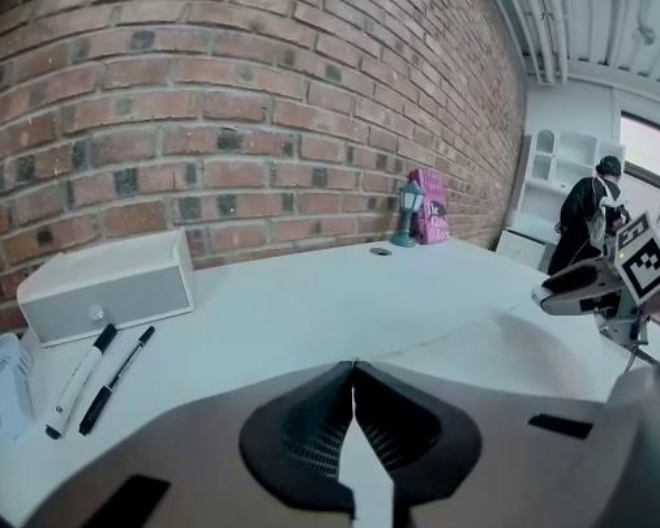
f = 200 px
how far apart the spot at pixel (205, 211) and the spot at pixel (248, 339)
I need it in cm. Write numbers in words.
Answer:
Twenty-four centimetres
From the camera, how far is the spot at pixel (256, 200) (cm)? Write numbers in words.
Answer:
Thirty-six centimetres
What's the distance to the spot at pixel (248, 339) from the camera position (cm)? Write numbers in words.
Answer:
Twenty centimetres
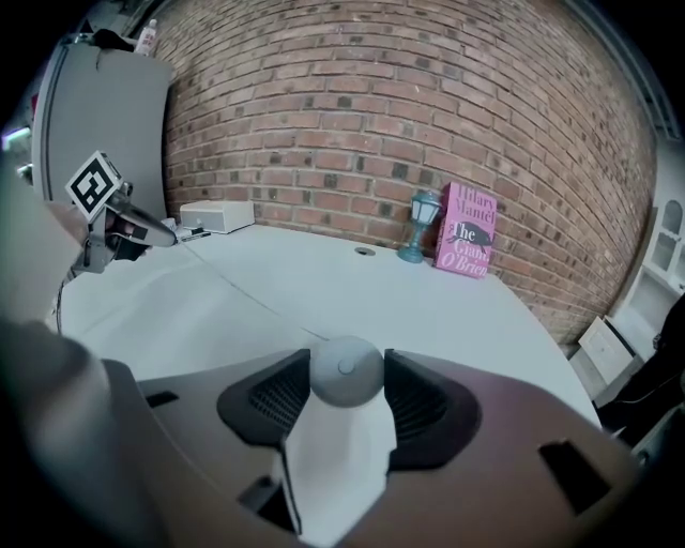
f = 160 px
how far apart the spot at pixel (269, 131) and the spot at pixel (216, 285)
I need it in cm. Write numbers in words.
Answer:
Forty-eight centimetres
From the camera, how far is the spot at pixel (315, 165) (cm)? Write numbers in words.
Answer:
Forty-two centimetres
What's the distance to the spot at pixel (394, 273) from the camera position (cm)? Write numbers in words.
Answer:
Thirty-five centimetres
